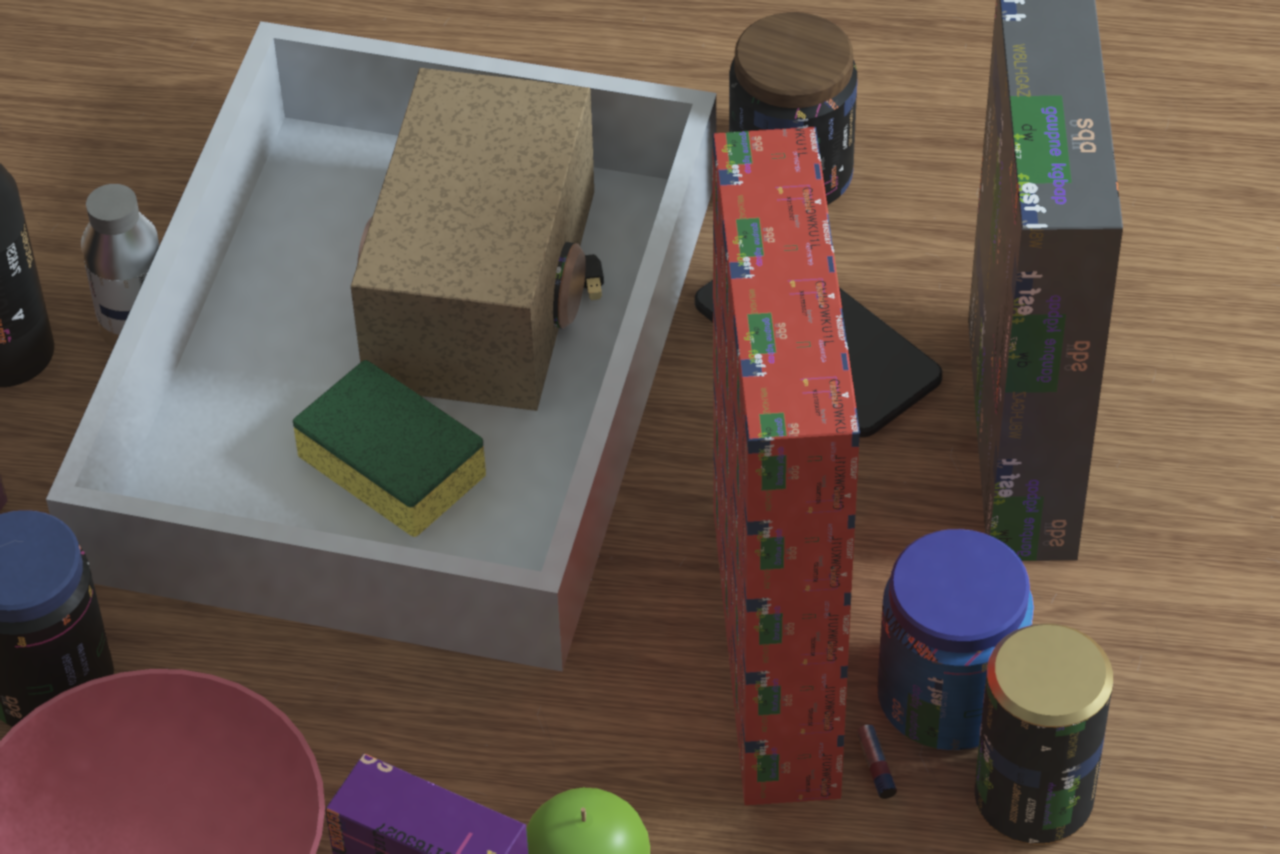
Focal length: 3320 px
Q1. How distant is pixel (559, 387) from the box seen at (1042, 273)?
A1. 0.39 meters

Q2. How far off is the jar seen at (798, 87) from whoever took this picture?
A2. 2.03 meters

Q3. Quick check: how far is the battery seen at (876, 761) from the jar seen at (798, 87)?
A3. 0.44 meters

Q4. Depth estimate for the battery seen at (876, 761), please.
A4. 1.84 meters

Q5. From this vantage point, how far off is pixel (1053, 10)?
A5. 1.82 meters

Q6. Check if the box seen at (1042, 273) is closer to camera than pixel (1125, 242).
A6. Yes

